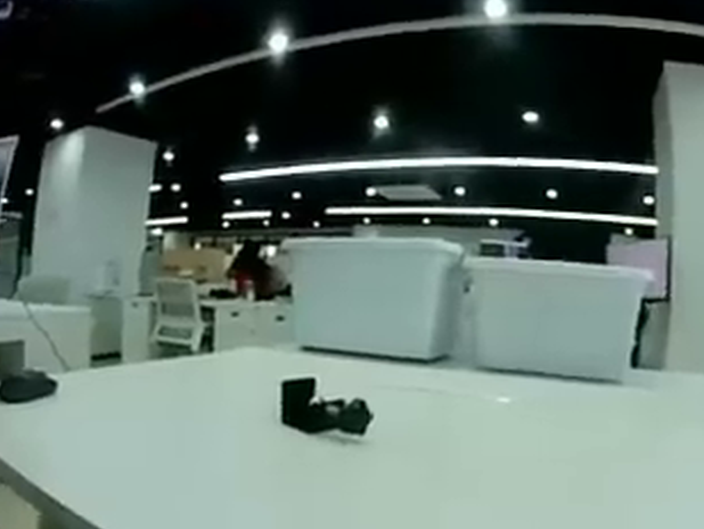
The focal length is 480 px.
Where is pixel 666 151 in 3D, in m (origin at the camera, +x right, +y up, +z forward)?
(2.090, 0.851, 2.710)

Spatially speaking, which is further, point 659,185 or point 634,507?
point 659,185

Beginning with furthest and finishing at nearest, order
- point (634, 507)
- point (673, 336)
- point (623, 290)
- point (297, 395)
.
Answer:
point (673, 336) > point (623, 290) > point (297, 395) > point (634, 507)

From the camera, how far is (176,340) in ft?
11.068

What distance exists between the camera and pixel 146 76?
3971 mm

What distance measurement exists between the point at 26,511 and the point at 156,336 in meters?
2.050

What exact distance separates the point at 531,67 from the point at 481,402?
3.626 m

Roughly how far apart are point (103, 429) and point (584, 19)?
10.544ft

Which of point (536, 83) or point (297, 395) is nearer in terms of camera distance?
point (297, 395)

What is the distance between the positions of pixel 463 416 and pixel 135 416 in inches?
16.26

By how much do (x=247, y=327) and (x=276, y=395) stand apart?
8.151 feet

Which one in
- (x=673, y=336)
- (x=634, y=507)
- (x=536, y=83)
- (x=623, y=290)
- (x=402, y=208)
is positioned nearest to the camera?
(x=634, y=507)

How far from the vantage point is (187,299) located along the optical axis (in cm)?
343.4

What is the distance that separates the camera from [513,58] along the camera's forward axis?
347.1cm

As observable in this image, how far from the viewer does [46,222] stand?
417.0 cm

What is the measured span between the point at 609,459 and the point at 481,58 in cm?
375.3

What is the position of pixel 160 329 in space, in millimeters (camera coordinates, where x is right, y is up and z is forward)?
(-1469, -455, 3454)

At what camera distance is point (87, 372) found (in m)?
0.713

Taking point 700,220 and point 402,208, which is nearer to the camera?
point 700,220

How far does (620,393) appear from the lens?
753 millimetres

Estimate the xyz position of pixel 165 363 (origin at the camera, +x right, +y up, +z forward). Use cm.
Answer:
(-36.4, -18.1, 86.7)

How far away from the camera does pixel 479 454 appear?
43.5 centimetres

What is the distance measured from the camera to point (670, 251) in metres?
2.255
